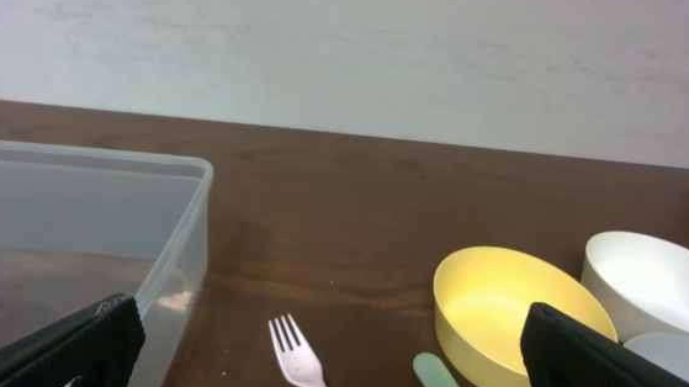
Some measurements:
Input: Shift the hand to face the green utensil at <440, 383>: how much over and up or down in cm? Reply in plain English.
Output: To point right at the green utensil at <440, 383>, I need to shift 7.7 centimeters right and 16.0 centimeters down.
Input: Where is the yellow bowl at <492, 280> left-right relative to the gripper fingers, and how far in cm? Reply in plain English.
Output: With respect to the gripper tips, the lateral displacement of the yellow bowl at <492, 280> is 13.8 centimeters right.
Input: Shift needed to aim at the white fork at <300, 365>, excluding any forward motion in cm? Reply in plain English.
Output: Depth aside, aligning with the white fork at <300, 365> needs a move of 1.8 centimeters left and 15.4 centimeters down.
Input: Would the gripper still be short of the yellow bowl at <492, 280> after advancing 40 centimeters in the direction it points? Yes or no?
Output: No.
Input: how far is the green utensil at <440, 383> in front of gripper along the direction its pointing
Report lengths in cm. Reply in plain English.
Output: Along where the gripper points, the separation between its tips and the green utensil at <440, 383> is 11.6 centimeters.
